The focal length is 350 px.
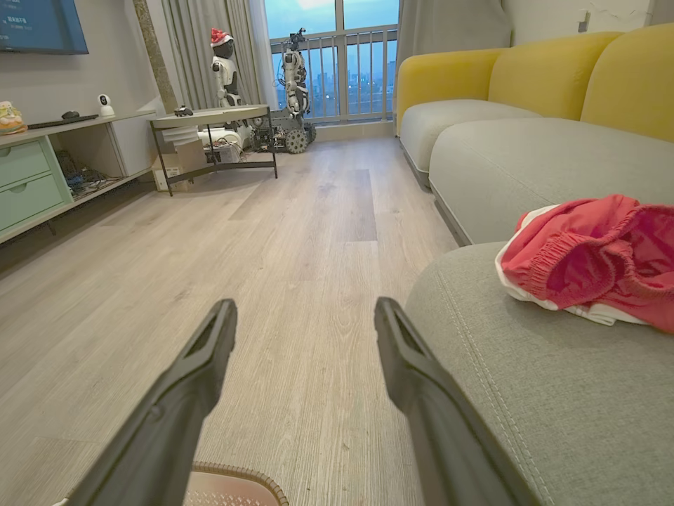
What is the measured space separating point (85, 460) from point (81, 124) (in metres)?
1.784

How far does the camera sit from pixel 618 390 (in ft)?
0.953

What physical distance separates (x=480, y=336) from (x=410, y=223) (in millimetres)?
1210

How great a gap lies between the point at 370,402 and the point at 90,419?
0.602 metres

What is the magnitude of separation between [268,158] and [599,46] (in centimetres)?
233.4

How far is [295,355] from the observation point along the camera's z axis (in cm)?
86.1

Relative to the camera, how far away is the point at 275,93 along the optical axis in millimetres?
3642

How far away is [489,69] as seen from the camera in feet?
8.551

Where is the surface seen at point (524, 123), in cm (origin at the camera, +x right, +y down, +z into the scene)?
(71.2, -49.3, 140.4)

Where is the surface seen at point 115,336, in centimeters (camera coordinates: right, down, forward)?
(-63.9, 24.4, 95.7)

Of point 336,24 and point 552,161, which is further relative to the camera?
point 336,24

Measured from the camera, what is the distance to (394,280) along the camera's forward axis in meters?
1.158

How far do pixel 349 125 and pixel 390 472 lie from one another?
11.637 ft

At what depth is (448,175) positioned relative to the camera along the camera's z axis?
1.403 meters

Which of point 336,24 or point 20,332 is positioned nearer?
point 20,332

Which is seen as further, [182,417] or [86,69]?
[86,69]

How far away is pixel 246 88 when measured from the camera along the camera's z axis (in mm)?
3568

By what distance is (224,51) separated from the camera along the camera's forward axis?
294.8 cm

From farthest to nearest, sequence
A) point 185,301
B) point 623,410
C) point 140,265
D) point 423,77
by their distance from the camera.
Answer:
point 423,77, point 140,265, point 185,301, point 623,410

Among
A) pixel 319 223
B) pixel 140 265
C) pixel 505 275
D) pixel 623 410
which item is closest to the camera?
pixel 623 410

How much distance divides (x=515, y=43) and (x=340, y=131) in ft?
5.459

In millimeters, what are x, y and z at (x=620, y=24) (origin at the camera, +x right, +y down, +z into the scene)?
(1363, -1103, 1764)

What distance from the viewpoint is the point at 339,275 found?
120.5 cm
